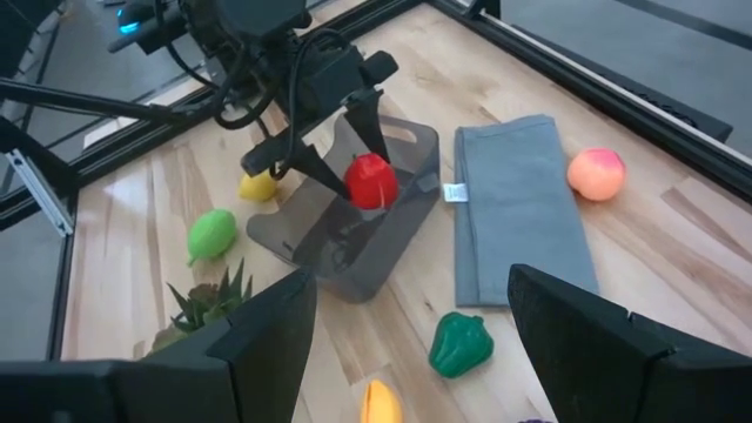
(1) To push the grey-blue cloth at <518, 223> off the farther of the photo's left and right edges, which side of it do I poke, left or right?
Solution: right
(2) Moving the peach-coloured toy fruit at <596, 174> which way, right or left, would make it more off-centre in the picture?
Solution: right
